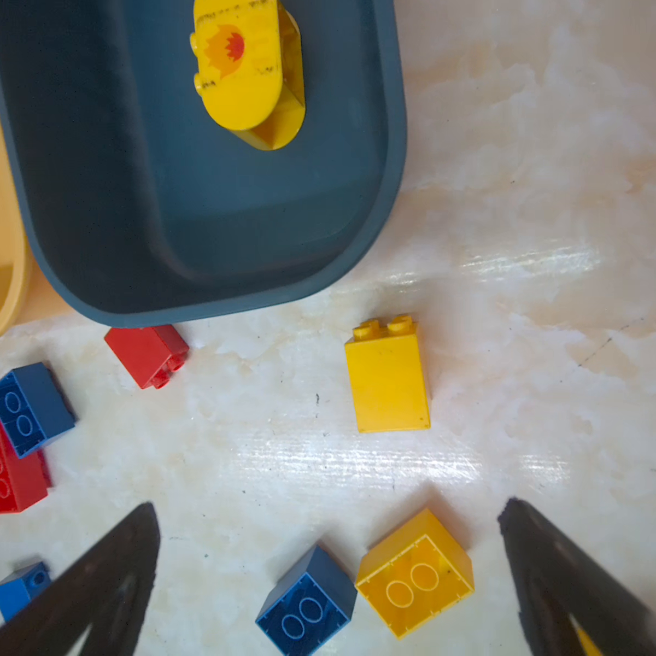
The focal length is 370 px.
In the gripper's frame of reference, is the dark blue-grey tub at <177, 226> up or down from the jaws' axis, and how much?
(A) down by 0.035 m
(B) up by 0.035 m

B

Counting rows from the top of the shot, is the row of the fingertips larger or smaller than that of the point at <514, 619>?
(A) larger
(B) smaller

B

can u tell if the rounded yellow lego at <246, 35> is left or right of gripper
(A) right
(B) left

B

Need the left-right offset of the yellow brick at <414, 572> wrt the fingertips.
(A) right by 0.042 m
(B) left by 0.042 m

A

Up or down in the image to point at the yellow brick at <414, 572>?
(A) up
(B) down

B

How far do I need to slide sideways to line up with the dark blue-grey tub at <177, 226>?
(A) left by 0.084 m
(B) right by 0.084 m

A

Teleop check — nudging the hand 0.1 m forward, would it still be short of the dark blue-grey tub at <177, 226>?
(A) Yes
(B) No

A

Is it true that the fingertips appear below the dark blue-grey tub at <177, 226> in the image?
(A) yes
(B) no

A

